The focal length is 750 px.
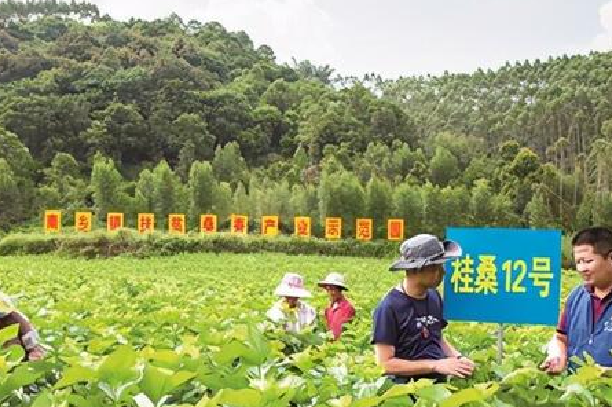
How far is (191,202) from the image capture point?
4336 cm

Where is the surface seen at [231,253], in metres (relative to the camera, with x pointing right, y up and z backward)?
(-2.88, -1.97, -29.27)

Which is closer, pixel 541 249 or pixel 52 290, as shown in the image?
pixel 541 249

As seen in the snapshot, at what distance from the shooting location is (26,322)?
340 cm

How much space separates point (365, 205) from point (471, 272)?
124ft

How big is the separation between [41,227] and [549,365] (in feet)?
137

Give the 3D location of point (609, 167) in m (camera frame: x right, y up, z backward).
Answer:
(20.70, 2.49, -50.26)

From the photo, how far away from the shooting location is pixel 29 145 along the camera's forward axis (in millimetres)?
55236

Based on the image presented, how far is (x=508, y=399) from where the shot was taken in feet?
6.37

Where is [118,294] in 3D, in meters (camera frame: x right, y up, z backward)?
(-1.82, -0.89, -7.35)

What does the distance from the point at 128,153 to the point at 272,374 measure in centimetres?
5827

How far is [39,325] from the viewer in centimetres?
387

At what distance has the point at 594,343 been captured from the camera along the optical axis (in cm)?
297

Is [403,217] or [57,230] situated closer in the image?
[57,230]

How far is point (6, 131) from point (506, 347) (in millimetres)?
50230

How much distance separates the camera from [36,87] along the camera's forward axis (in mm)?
59746

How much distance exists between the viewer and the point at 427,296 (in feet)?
10.7

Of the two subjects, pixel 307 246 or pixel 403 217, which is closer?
pixel 307 246

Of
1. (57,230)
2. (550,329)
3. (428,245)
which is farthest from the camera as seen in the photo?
(57,230)

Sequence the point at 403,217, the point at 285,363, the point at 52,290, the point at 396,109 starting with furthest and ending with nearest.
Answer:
the point at 396,109
the point at 403,217
the point at 52,290
the point at 285,363

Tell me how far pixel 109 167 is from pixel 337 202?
13.8m

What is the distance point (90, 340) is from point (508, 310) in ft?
5.93

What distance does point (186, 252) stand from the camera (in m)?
29.2
